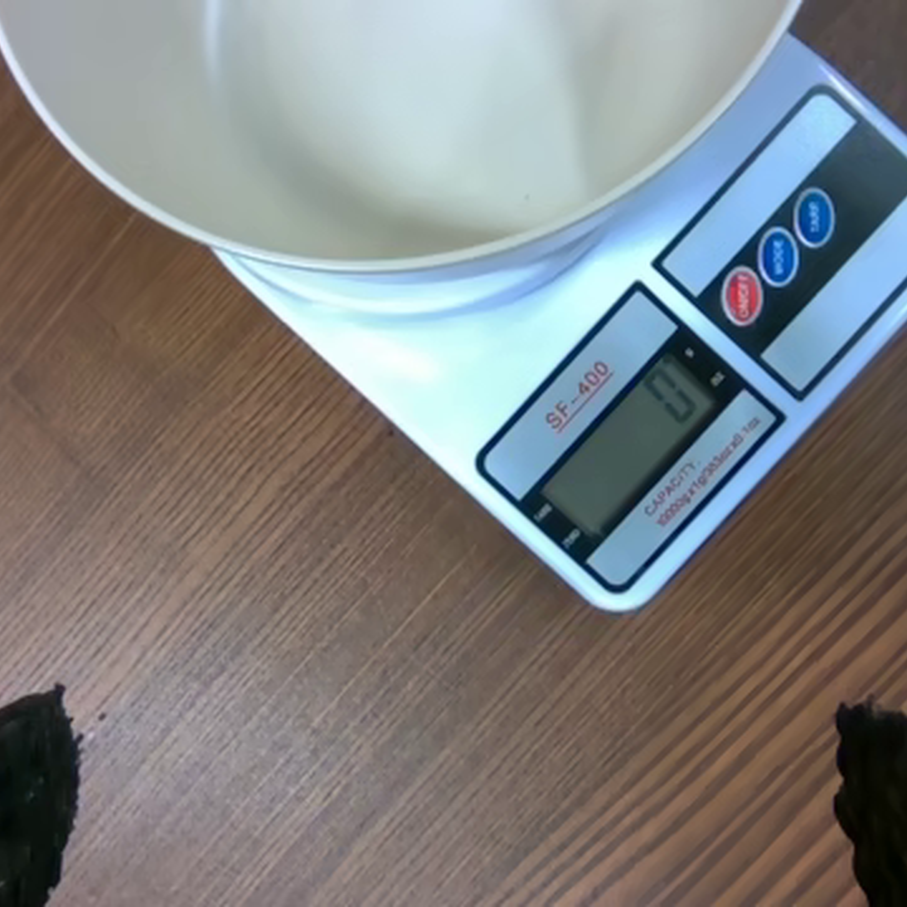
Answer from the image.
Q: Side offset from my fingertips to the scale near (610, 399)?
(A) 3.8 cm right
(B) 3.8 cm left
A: A
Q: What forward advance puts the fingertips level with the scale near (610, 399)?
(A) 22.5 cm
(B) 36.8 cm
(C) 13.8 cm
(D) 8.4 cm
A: C
